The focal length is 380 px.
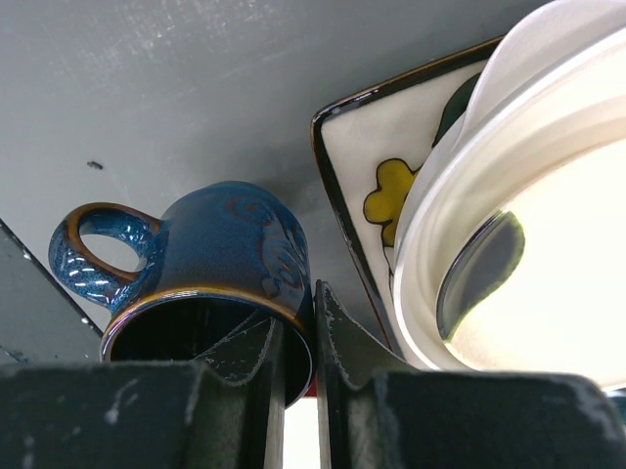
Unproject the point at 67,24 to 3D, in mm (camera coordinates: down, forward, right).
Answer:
(-88, 157, -102)

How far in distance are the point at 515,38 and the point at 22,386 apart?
0.154 m

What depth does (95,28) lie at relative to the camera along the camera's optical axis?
157 mm

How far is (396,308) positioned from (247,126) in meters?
0.108

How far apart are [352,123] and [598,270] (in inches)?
5.41

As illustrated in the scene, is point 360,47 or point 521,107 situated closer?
point 521,107

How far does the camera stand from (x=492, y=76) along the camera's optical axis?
13.1cm

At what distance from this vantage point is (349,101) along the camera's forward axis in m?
0.158

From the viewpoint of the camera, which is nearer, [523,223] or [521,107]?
[521,107]

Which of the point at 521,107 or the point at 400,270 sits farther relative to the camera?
the point at 400,270

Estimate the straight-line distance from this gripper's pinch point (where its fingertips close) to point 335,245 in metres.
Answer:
0.071

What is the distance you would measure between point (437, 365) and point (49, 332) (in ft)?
0.790

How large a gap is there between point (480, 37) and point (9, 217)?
25.0 cm

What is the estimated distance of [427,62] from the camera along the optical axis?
166 mm

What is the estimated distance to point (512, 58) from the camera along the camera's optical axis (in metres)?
0.128

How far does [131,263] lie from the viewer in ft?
0.723

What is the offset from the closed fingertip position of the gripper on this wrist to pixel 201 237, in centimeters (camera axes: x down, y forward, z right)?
(-2.0, -3.2, -3.0)

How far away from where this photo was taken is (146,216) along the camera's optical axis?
12.6cm

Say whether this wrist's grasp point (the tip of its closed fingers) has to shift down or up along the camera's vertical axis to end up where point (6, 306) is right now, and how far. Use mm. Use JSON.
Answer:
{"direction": "down", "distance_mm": 22}

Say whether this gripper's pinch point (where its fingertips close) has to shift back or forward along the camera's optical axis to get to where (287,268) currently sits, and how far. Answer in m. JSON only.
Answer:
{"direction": "back", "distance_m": 0.027}

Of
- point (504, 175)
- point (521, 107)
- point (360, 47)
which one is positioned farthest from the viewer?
point (360, 47)

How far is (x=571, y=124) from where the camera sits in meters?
0.130

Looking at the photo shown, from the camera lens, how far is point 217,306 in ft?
0.484

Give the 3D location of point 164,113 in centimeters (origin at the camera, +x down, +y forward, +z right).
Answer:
(-5.7, 17.6, -6.8)

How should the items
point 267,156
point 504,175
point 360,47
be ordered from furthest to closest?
point 267,156
point 360,47
point 504,175

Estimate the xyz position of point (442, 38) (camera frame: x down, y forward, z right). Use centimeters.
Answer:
(-8.4, 16.1, 5.5)

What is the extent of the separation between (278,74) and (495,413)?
0.540 feet
